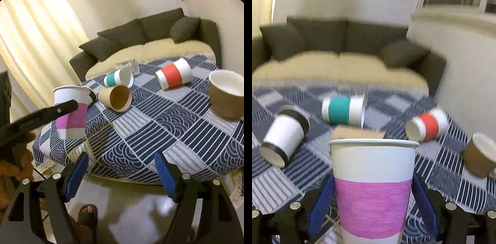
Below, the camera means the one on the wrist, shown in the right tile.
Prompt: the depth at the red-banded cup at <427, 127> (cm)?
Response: 32.4

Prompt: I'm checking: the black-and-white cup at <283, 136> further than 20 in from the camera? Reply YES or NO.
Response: NO

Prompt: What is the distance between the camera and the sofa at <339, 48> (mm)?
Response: 1156

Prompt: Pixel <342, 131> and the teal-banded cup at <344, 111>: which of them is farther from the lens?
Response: teal-banded cup at <344, 111>

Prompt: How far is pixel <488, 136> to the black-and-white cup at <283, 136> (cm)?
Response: 82.2

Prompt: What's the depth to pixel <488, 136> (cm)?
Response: 59.5

